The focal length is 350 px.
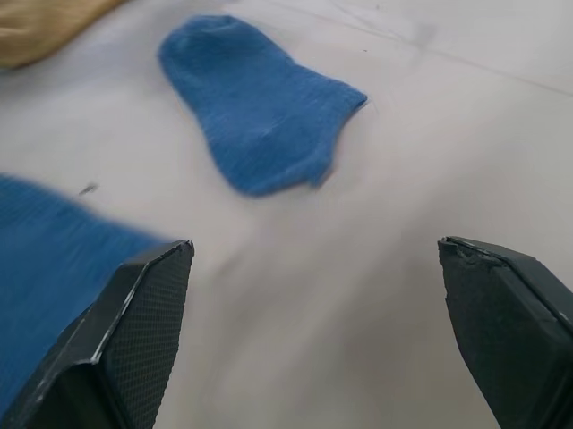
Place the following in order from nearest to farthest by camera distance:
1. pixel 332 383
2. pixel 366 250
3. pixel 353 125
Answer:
pixel 332 383
pixel 366 250
pixel 353 125

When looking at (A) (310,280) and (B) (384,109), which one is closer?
(A) (310,280)

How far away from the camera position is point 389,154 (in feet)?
0.550

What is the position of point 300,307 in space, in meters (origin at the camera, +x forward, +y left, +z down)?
(0.127, -0.007, 0.034)

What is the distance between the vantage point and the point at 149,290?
0.234 feet

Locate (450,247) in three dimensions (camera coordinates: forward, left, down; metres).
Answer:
(0.094, -0.045, 0.009)

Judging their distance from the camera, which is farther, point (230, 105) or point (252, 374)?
point (230, 105)

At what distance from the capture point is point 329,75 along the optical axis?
0.208 meters

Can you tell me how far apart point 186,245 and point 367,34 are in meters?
0.206

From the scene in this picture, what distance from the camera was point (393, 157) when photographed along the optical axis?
166 mm

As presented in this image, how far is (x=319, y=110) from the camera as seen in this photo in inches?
7.35

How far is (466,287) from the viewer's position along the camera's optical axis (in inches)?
3.28

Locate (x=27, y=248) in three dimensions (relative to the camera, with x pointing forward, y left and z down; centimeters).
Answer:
(15.0, 11.0, 1.5)

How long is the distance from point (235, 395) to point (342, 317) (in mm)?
43

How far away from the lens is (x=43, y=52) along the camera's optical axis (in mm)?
259

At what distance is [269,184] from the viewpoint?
0.164 m

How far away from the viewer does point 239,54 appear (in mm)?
227

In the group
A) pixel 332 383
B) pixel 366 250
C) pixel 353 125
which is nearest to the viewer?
pixel 332 383

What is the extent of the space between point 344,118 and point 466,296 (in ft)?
0.403

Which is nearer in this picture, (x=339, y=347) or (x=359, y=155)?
(x=339, y=347)

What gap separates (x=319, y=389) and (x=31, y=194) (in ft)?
0.539

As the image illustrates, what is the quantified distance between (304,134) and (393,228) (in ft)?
0.220
